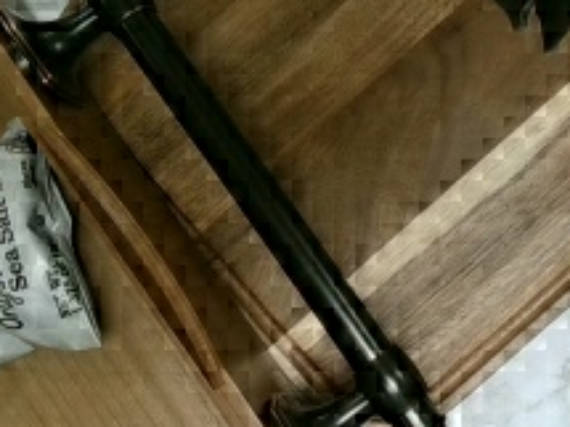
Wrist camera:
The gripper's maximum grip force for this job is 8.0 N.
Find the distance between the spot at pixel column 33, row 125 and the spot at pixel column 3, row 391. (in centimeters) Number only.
15.3

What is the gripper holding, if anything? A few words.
Nothing that can be seen

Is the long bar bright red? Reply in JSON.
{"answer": "no"}

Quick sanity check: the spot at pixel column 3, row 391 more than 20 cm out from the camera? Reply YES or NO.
YES

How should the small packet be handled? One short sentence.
Grip it gently so the packet doesn't tear or crush what's inside.

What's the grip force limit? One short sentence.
The maximum grip force is 8.0 N.

